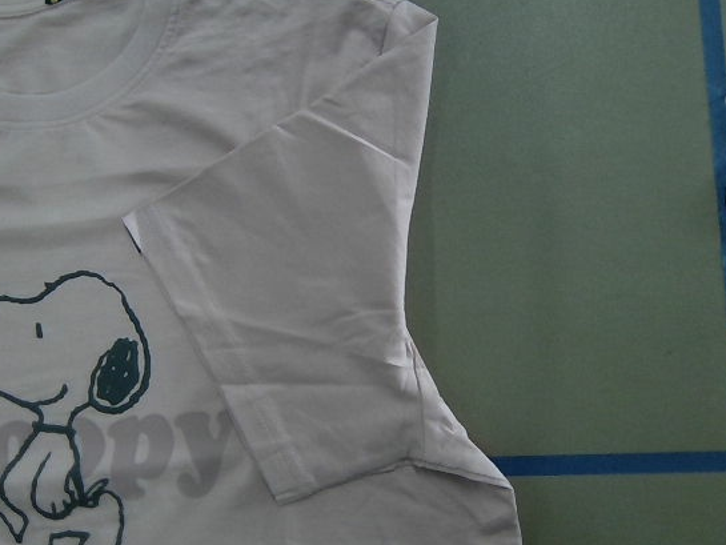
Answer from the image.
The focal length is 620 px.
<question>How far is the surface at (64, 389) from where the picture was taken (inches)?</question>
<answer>Approx. 13.4 inches</answer>
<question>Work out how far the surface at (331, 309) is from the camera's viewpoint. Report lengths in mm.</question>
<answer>Approx. 319 millimetres</answer>
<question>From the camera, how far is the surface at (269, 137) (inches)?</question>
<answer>Approx. 13.0 inches</answer>
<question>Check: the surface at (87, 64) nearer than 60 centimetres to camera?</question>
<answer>Yes</answer>
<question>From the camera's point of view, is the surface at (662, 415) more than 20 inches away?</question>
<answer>No</answer>
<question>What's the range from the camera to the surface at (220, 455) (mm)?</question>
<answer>Approx. 326 millimetres</answer>
